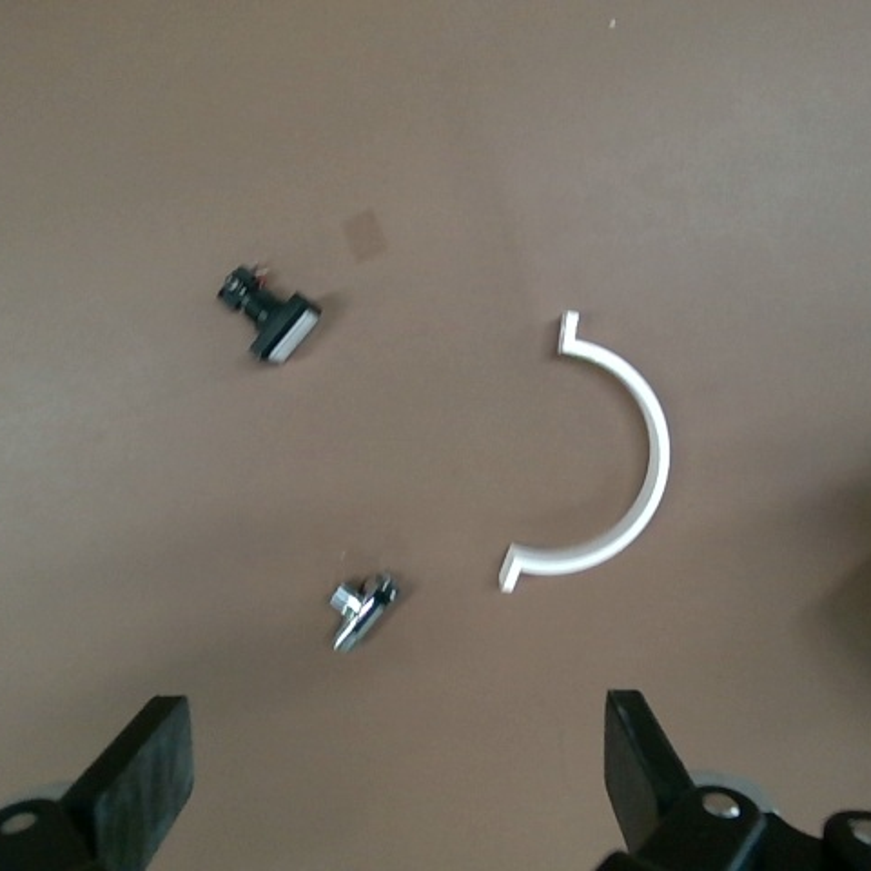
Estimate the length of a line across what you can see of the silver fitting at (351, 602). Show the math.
True size: about 3.6 cm
Opposite edges: (336, 590), (375, 622)
Apparent size = sqrt((375 - 336)^2 + (622 - 590)^2) = 50 px
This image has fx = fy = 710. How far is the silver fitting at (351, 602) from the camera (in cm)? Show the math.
Distance = focal length * true size / apparent size = 710 * 3.6 / 50 = 51.1 cm
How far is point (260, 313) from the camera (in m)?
0.47
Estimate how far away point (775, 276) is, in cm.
48.2
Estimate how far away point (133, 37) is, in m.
0.47
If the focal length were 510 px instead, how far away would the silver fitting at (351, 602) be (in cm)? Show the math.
Distance = focal length * true size / apparent size = 510 * 3.6 / 50 = 36.7 cm
